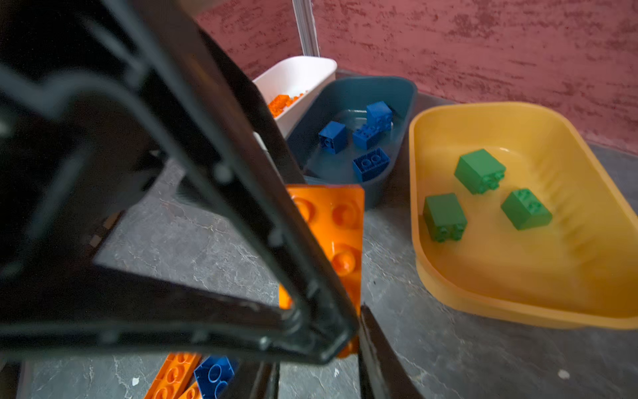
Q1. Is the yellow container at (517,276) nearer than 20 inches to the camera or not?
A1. yes

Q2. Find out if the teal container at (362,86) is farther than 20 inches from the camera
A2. no

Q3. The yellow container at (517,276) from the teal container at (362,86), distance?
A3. They're about 13.5 inches apart.

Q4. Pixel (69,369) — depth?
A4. The camera is 10.4 inches from pixel (69,369).

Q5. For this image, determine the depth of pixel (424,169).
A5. 12.7 inches or so.

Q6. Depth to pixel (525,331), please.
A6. Roughly 7.8 inches.

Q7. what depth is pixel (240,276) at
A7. Roughly 11.4 inches.

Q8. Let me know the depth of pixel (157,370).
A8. I'd estimate 9.6 inches.

